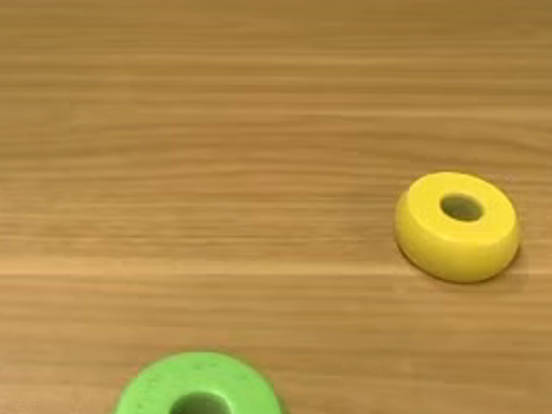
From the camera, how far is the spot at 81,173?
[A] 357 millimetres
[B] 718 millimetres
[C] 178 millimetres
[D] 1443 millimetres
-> A
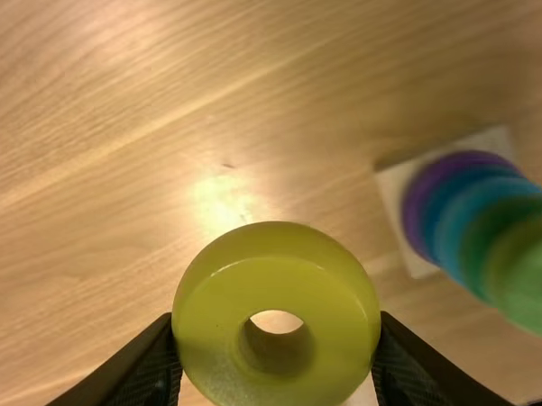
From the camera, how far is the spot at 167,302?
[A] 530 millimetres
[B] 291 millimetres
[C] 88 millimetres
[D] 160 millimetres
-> B
